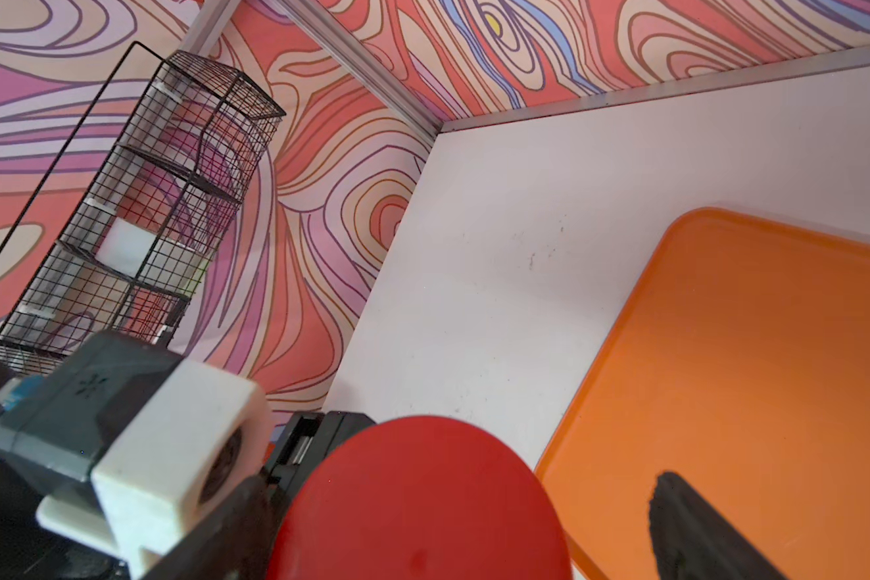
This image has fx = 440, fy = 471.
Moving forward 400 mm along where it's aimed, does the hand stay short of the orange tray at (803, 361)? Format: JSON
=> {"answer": false}
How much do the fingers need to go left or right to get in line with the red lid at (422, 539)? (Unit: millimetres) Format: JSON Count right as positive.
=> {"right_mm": -8}
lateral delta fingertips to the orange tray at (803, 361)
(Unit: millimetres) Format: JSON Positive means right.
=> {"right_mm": 249}
